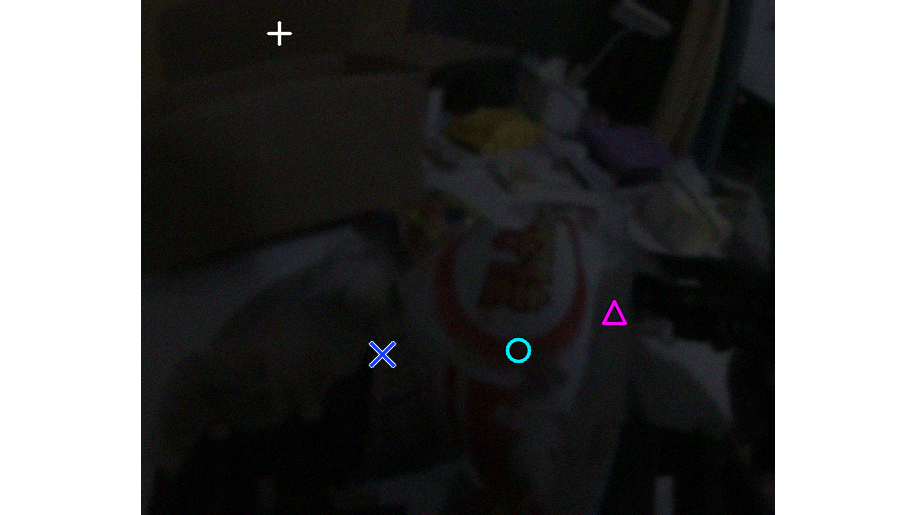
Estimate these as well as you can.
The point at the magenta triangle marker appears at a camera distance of 0.07m.
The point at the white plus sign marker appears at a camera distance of 0.30m.
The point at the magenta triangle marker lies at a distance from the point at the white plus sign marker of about 0.46m.
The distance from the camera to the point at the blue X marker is 0.08m.
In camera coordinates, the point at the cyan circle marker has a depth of 0.07m.
